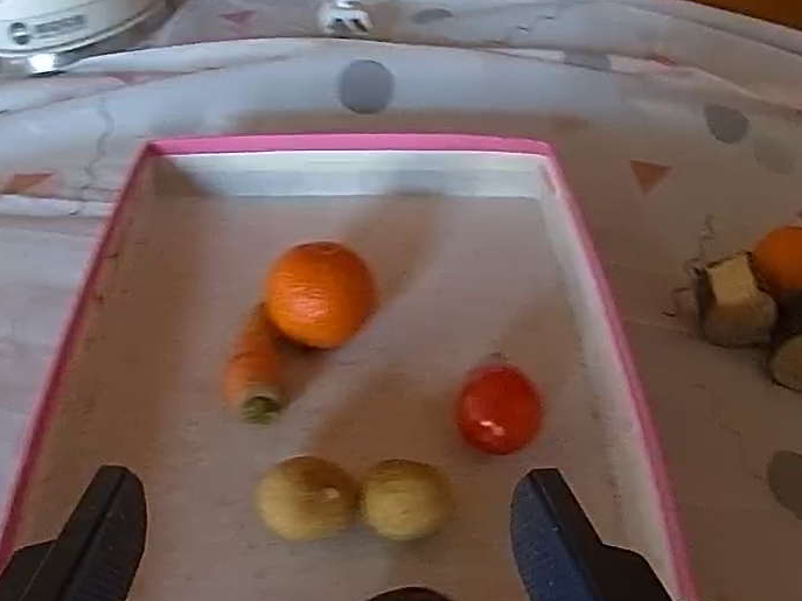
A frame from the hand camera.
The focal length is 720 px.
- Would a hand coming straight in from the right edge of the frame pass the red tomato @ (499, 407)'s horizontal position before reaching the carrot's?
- yes
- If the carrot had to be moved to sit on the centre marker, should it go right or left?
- right
